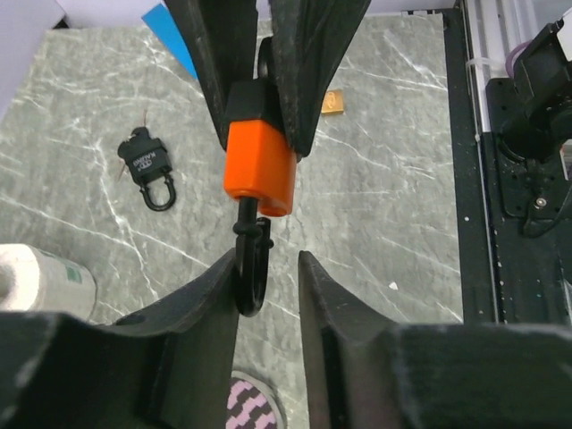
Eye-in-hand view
[request] From end to end, how long is the shackle in centimetres? A rough figure will do.
[reply] 4 cm
[request] Tell me how far into the scene the padlock sits, measured from the camera. Use centimetres. A rough figure will do.
[reply] 12 cm
[request] What is the distance between the paper roll at column 36, row 278 and the shackle at column 251, row 278, measured point to point in centimetres? A rough figure will do.
[reply] 34 cm
